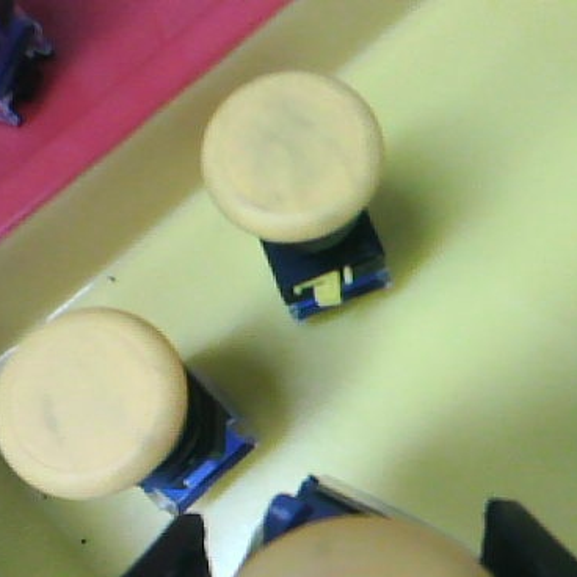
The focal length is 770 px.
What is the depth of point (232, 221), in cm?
16.2
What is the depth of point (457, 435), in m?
0.221
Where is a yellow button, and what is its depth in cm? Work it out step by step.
Position in the image: (91, 388)
Opposite edges: (19, 473), (160, 333)
Apparent size = √((160 - 19)² + (473 - 333)²) = 199 px
Real size ≈ 3.8 cm
Distance = focal length × real size / apparent size = 770 × 3.8 / 199 = 14.7 cm
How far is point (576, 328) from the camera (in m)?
0.225
